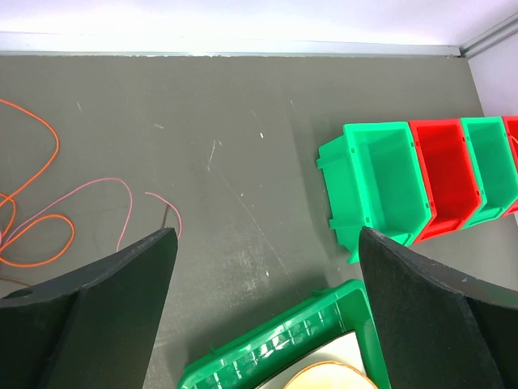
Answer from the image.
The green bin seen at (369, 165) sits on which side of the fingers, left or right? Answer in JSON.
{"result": "right"}

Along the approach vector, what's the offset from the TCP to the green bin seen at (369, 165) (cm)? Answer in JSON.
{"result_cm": 28.5}

